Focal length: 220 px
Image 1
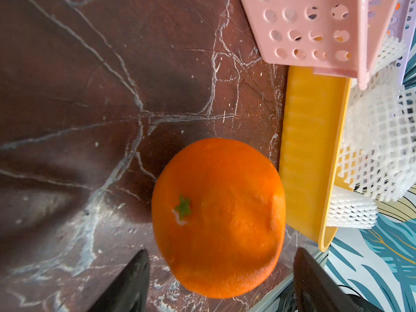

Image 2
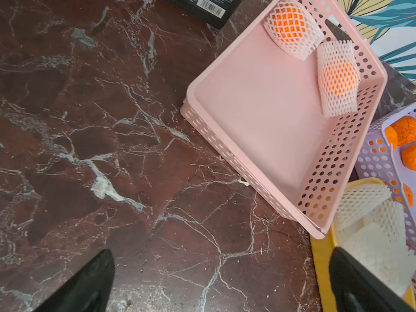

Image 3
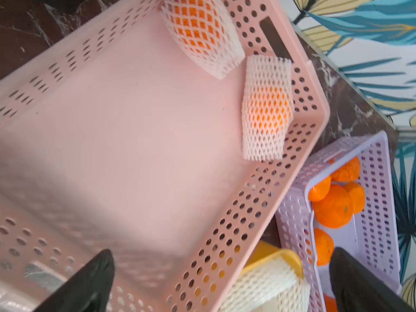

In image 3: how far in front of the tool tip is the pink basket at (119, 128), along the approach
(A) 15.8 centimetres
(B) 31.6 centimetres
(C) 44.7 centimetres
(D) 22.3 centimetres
A
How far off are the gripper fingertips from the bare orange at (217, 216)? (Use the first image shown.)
1.8 centimetres.
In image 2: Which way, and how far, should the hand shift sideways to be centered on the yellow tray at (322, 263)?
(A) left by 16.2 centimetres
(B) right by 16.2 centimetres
B
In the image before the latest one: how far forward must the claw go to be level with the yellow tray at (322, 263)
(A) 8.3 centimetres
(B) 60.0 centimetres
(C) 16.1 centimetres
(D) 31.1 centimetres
C
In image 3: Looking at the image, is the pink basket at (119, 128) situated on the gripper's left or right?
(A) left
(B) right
A
